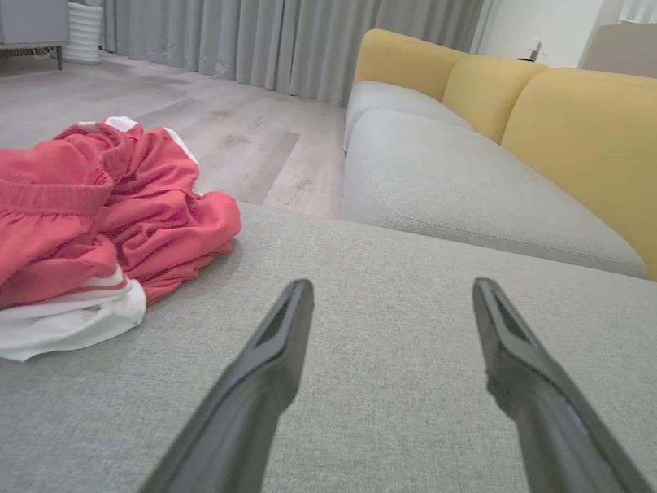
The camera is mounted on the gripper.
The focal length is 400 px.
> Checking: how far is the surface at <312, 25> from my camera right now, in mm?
3389 millimeters
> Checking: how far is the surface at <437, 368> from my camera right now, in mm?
255 millimeters
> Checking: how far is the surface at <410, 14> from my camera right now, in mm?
3299 millimeters
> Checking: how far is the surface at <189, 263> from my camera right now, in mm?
299 millimeters
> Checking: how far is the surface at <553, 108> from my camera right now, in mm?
1228 millimeters
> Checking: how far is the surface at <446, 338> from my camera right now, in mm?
284 millimeters
